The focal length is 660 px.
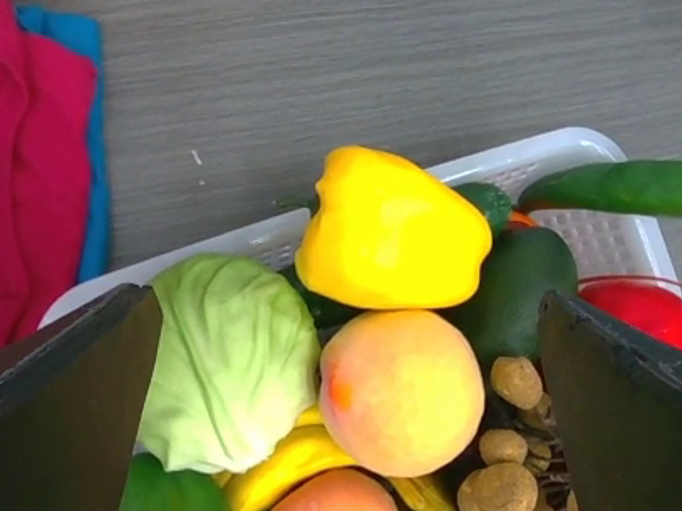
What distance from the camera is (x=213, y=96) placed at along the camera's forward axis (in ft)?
1.470

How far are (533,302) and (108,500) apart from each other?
0.830ft

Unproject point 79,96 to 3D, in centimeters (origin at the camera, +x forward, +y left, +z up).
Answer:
(39.8, 15.9, 9.7)

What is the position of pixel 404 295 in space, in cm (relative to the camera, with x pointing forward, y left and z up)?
(29.8, -2.9, -1.8)

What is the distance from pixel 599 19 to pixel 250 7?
10.77 inches

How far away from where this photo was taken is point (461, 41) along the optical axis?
1.585 feet

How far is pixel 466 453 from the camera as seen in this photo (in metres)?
0.321

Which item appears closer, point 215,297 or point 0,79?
point 215,297

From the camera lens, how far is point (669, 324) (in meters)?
0.335

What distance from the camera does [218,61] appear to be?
450mm

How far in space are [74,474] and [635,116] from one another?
50.5 cm

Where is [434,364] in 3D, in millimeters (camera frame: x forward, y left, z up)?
(288, -41, -47)

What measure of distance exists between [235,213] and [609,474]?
0.363 metres

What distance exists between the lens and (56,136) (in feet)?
1.298

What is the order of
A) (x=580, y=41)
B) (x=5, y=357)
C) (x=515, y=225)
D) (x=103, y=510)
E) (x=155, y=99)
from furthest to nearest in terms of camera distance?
(x=580, y=41) → (x=155, y=99) → (x=515, y=225) → (x=103, y=510) → (x=5, y=357)

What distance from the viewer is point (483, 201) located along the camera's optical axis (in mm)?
354

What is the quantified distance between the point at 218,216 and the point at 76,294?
135mm

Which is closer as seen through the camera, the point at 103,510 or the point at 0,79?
the point at 103,510

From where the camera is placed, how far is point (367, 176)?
285mm

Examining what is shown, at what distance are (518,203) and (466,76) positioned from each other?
113 mm

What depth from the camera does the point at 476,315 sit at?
33.8cm

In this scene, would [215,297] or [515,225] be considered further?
[515,225]

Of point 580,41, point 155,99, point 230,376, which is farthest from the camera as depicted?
point 580,41
